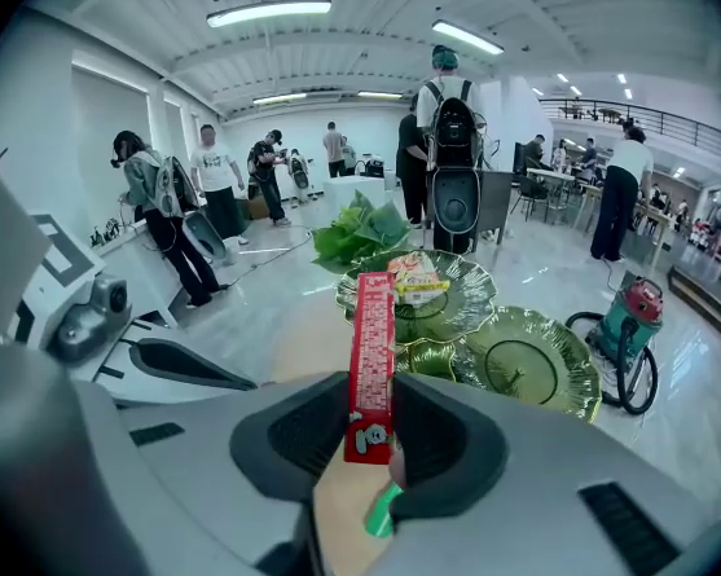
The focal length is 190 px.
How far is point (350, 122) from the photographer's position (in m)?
4.11

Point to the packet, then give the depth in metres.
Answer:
(373,363), 0.112 metres

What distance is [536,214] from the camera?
7.918 feet

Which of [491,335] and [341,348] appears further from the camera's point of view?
[341,348]

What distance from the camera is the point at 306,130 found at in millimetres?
4064

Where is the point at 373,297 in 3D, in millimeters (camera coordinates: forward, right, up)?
(130, 9, -6)

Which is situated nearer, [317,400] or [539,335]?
[317,400]

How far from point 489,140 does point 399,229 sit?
195.07 inches

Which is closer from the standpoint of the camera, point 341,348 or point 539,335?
point 539,335

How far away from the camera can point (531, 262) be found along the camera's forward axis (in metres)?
1.44

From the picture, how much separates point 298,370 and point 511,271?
1.73 metres

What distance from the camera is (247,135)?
378.1cm

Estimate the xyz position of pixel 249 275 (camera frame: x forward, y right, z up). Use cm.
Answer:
(182.5, -111.5, 12.0)

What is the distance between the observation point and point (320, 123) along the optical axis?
403.1cm

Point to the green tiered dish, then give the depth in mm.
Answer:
[474, 298], 174 mm

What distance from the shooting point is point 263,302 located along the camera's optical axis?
1438 mm

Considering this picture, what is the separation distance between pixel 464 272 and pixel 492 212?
5.838 feet

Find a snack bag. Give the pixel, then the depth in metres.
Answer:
(417, 280), 0.179 metres

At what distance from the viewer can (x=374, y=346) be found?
116 millimetres

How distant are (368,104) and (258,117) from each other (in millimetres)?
2849
